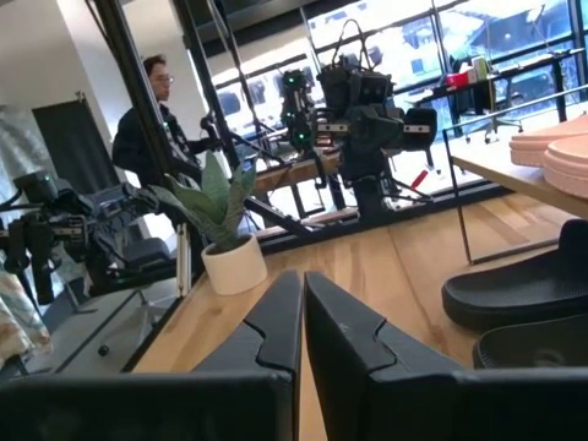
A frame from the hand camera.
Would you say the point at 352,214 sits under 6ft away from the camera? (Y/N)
Y
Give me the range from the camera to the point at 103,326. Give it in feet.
Approximately 8.4ft
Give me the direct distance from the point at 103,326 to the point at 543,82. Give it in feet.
Approximately 14.2ft
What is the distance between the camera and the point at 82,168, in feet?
Approximately 11.1ft
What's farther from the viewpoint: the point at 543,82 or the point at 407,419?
The point at 543,82
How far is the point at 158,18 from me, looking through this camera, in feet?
Approximately 10.3ft
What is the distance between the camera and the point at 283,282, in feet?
Approximately 0.3ft
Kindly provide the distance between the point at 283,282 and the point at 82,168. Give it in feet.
Approximately 12.4ft
